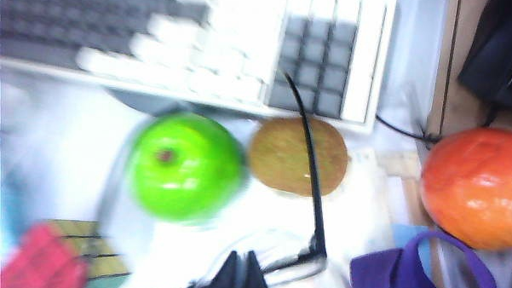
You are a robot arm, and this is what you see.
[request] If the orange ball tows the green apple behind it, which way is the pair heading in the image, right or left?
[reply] Right
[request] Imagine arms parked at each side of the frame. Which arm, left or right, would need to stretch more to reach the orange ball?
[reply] Left
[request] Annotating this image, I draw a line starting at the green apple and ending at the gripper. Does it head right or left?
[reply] Right
